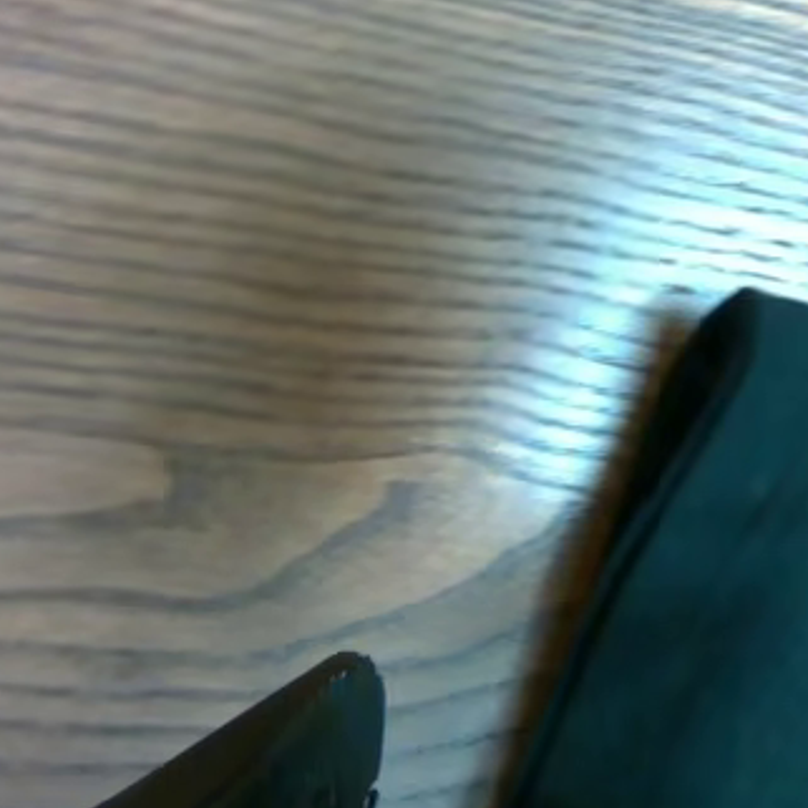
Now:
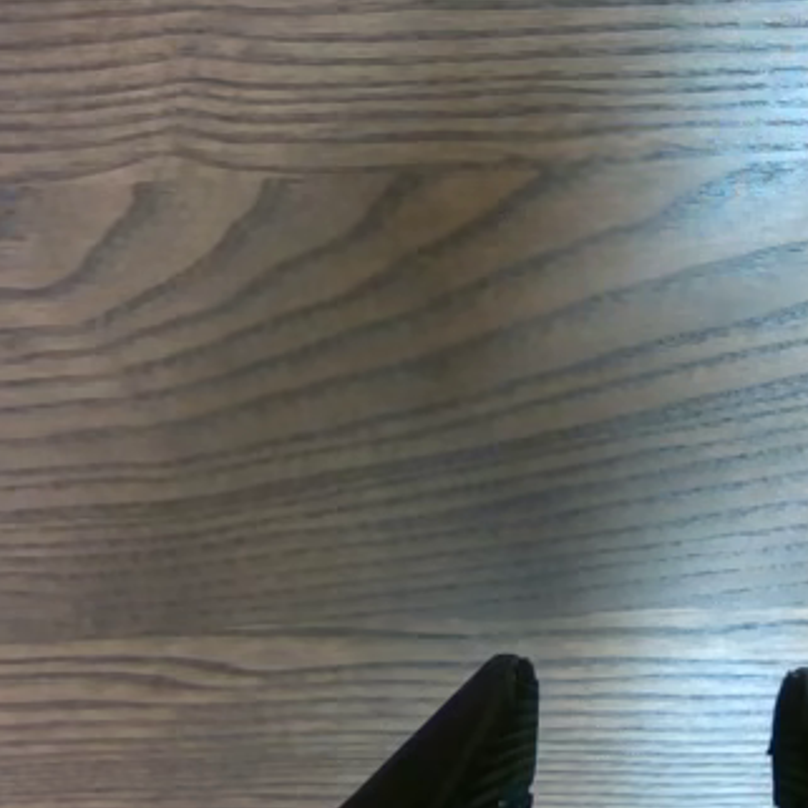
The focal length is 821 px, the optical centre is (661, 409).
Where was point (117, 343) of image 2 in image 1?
hidden
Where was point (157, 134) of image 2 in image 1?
[443, 425]
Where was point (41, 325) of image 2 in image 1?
[182, 650]
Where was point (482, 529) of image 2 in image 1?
out of view
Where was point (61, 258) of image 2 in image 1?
[250, 561]
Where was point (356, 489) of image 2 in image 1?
out of view
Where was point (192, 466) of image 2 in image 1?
out of view
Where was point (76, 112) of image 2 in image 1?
[344, 380]
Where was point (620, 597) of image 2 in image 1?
out of view
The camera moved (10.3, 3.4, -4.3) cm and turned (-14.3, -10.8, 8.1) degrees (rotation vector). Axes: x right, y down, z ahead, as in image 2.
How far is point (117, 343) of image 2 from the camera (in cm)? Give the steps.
In image 1: hidden, so can't triangulate
Estimated depth ~ 20.0 cm
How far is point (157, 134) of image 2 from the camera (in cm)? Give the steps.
In image 1: (443, 425)
Lens distortion: small
With the camera's turn undone = (443, 425) rotated by (14.3, 10.8, -8.1) degrees = (590, 239)
Shift in x = 590 - 157 = 433 px
Pixels from centre = 590 - 661 = -71 px
Depth = (focal length * move right - pixels from centre * move ahead) / shift = (821 * 10.3 - (-71) * (-4.3)) / 433 = (8456.3 - 305.3) / 433 = 8151 / 433 = 18.8 cm
